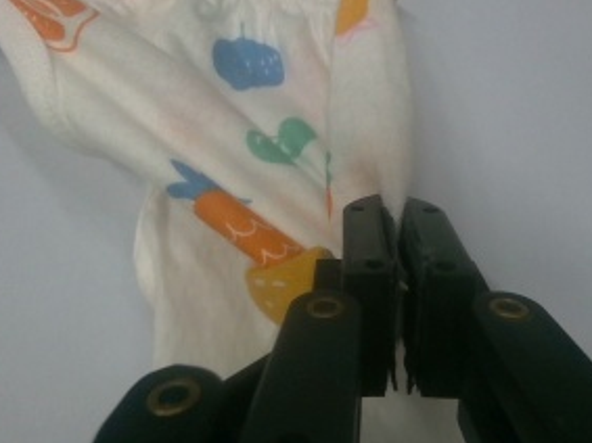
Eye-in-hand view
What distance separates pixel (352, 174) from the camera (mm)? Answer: Somewhere near 120 mm.
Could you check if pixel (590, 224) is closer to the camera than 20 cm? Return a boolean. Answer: true
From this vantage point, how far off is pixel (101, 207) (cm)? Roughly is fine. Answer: About 15 cm.
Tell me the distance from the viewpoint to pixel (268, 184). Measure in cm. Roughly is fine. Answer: 13 cm, roughly.
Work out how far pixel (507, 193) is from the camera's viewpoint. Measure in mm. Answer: It's about 137 mm away.
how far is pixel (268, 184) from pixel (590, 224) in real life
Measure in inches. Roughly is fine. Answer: About 4 in, straight-line.
